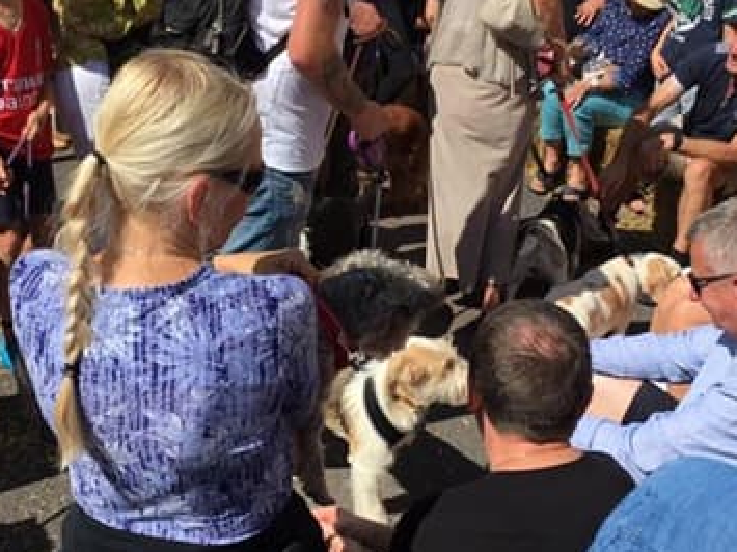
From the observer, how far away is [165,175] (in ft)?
6.44

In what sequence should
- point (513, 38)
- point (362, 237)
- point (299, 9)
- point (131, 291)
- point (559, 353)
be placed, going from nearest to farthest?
point (131, 291) → point (559, 353) → point (299, 9) → point (513, 38) → point (362, 237)

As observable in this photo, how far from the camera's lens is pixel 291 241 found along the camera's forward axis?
161 inches

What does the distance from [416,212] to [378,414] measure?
3080 mm

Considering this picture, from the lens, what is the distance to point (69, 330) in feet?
6.37

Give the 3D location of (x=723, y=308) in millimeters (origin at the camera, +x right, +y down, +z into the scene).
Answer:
(1078, 99, 3400)

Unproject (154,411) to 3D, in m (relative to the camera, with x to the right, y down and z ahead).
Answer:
(-0.39, 0.25, 1.98)

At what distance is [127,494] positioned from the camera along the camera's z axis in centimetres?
208

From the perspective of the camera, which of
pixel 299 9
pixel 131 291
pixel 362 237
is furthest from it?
pixel 362 237

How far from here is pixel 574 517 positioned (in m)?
2.31

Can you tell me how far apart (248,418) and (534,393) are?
773 millimetres

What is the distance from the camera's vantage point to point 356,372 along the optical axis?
165 inches

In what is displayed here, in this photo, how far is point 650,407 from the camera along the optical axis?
396cm

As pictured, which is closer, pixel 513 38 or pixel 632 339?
pixel 632 339

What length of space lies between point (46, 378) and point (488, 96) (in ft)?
11.3

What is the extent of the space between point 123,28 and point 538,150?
11.3 feet

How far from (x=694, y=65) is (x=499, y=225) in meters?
1.67

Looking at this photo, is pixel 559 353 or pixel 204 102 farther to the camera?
pixel 559 353

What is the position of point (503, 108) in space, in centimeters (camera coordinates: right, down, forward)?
(63, -78, 516)

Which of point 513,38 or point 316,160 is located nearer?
point 316,160

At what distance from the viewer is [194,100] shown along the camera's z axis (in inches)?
78.5

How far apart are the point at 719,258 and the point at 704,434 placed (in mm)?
529

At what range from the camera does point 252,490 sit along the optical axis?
211 cm
